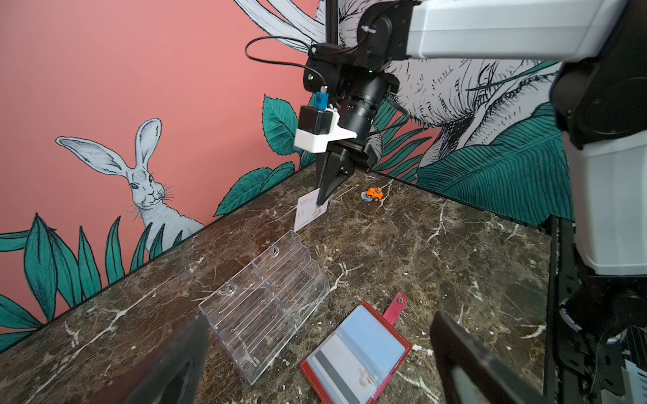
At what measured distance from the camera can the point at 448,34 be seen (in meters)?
0.252

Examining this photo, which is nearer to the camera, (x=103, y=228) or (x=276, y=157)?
(x=103, y=228)

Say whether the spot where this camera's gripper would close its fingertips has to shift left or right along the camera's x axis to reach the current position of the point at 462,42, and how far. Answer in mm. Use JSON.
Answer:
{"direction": "right", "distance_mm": 160}

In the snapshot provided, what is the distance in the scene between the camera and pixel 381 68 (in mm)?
296

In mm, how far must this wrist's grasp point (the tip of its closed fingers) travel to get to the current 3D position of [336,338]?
340

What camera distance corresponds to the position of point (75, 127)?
15.98 inches

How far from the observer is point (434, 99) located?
2.188 ft

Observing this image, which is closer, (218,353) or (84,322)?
(218,353)

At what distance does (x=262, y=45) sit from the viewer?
0.631 m

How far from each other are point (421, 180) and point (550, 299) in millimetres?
451

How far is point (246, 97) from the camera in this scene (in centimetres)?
64.1

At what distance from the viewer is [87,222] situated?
456 mm

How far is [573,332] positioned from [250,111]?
2.682 ft

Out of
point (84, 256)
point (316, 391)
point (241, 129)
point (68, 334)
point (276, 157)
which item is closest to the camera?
point (316, 391)

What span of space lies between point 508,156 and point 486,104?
0.480 feet

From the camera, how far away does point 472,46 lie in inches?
9.79

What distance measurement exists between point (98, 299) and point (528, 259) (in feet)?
3.039

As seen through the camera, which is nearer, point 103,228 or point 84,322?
point 84,322

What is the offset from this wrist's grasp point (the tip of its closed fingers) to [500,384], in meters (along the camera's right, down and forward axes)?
(0.048, -0.004, -0.035)

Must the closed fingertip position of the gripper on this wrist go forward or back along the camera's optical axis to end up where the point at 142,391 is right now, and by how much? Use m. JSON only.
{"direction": "back", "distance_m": 0.033}

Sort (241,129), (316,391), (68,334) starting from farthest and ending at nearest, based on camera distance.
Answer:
(241,129) > (68,334) > (316,391)

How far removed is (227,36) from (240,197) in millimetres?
407

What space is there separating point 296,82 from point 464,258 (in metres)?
0.681

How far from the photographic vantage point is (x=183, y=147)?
0.556 metres

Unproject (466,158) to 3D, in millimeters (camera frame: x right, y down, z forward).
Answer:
(446, -107, 679)

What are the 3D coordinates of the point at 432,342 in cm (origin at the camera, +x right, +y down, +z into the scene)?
(4.8, 5.7, 9.4)

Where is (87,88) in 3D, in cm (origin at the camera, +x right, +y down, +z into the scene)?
(-40.9, -18.0, 40.2)
